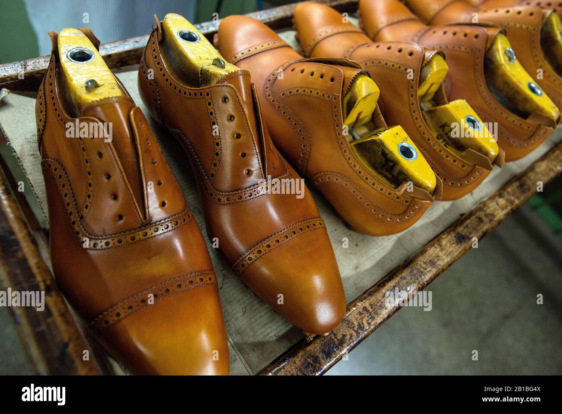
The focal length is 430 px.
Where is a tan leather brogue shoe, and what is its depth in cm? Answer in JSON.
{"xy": [123, 223], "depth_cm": 29.7}
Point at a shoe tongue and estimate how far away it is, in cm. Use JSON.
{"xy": [121, 136], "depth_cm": 29.7}
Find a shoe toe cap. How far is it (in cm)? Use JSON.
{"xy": [173, 335], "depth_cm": 28.4}
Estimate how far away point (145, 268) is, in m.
0.30
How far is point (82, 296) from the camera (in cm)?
28.8
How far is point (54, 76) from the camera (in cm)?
31.9
